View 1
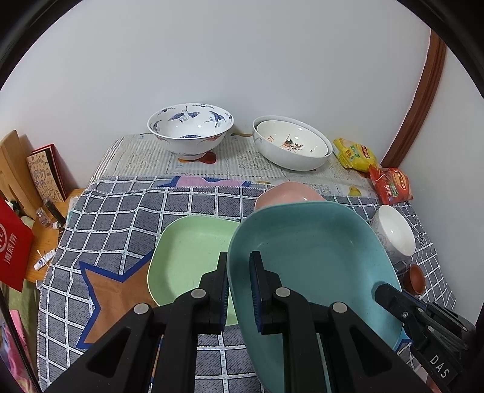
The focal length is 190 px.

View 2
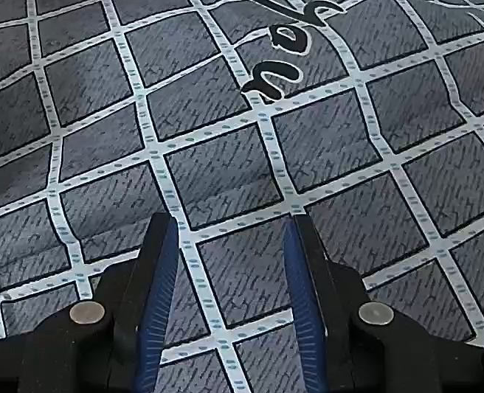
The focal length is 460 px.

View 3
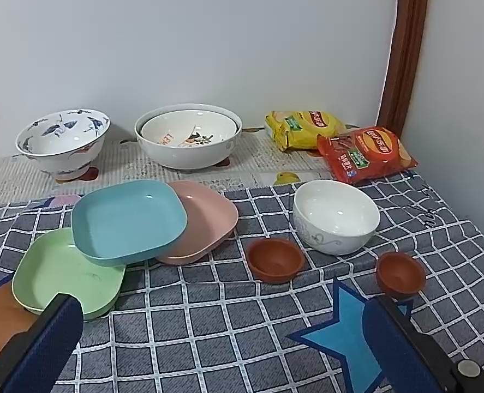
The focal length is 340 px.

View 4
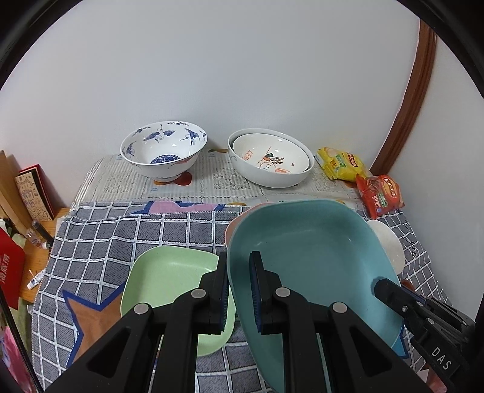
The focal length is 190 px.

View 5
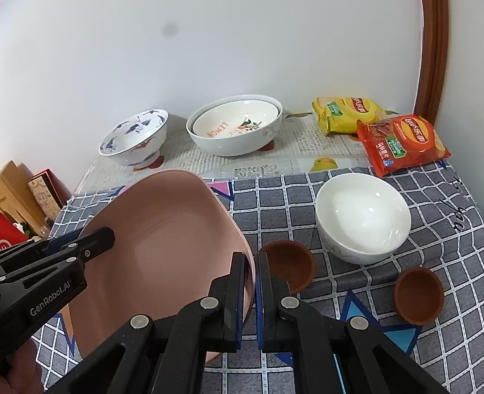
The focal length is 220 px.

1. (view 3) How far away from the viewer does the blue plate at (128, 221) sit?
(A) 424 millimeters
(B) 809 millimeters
A
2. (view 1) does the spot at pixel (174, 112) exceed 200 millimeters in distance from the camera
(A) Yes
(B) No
A
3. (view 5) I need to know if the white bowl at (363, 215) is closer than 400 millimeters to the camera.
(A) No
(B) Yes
B
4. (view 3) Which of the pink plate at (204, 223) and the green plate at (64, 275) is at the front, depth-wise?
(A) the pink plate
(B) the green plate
B
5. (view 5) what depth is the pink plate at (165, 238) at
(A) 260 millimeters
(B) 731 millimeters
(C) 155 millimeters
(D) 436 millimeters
C
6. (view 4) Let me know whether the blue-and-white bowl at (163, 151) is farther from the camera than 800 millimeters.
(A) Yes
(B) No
B
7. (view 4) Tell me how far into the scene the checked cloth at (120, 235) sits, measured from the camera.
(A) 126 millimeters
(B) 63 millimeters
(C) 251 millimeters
C
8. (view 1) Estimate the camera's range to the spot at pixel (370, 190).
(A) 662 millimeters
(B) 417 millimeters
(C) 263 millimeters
B
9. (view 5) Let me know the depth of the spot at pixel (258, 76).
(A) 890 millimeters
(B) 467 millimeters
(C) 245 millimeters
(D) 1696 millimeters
B
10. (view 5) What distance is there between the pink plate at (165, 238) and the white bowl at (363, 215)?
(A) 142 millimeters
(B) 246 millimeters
B
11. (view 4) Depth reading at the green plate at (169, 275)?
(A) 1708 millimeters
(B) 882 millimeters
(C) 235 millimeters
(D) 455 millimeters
C
